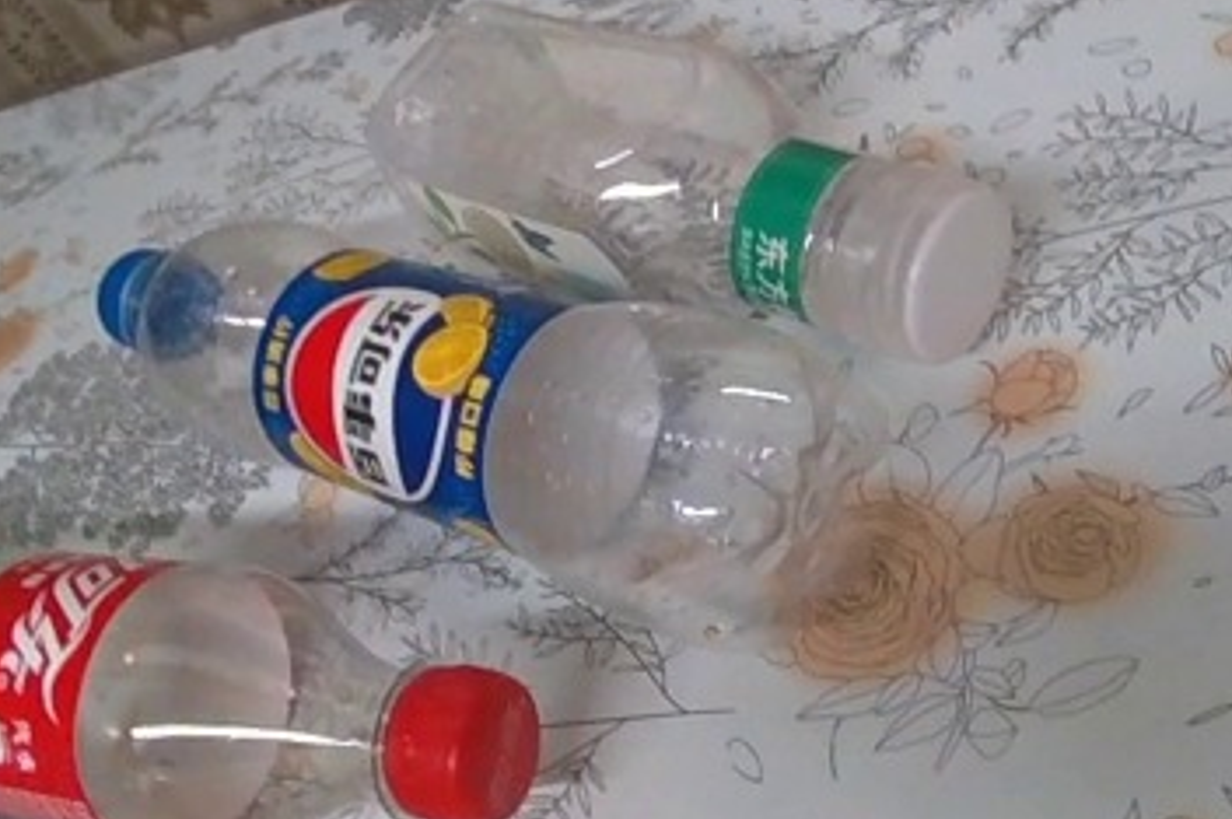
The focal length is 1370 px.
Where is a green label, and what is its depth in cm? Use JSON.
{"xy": [799, 169], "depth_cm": 29.0}
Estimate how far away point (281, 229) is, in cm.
34.5
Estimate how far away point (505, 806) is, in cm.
25.5
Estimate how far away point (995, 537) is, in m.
0.28
